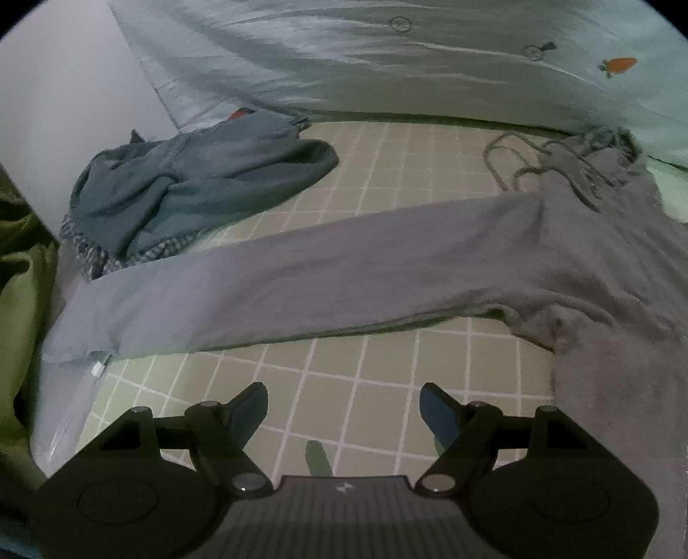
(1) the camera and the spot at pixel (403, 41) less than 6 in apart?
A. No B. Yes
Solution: A
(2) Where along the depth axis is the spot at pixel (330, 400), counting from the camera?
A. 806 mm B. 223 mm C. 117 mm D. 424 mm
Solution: B
